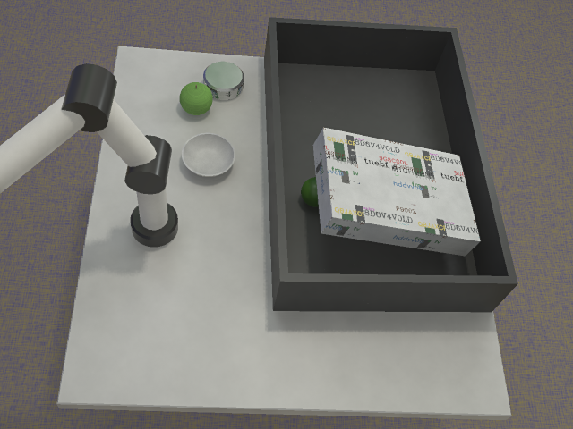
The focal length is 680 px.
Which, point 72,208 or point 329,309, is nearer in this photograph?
point 329,309

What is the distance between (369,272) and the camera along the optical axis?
49.25 inches

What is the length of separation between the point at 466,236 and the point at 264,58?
60.3 cm

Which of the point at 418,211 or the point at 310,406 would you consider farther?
the point at 418,211

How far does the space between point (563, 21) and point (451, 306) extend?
6.070 feet

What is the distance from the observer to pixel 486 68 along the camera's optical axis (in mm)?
2444

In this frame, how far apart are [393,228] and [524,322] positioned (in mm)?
967

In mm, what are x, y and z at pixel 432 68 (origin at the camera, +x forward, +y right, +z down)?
(1532, 329, -329)

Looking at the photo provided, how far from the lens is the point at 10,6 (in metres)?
2.338

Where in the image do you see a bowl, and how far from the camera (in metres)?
[208, 155], 1.346 metres

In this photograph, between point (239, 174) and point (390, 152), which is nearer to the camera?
point (390, 152)

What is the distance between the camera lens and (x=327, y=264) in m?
1.250

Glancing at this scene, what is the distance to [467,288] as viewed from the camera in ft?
3.756

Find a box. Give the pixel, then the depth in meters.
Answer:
(392, 193), 1.189 meters

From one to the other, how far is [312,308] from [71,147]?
1.176 meters

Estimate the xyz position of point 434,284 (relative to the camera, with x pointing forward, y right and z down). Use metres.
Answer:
(1.127, 0.245, 0.116)

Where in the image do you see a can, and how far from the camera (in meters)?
(224, 79), 1.411 meters

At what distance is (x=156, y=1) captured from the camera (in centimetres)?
243.1

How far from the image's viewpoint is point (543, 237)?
2.089 m

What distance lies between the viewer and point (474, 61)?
245.6 centimetres
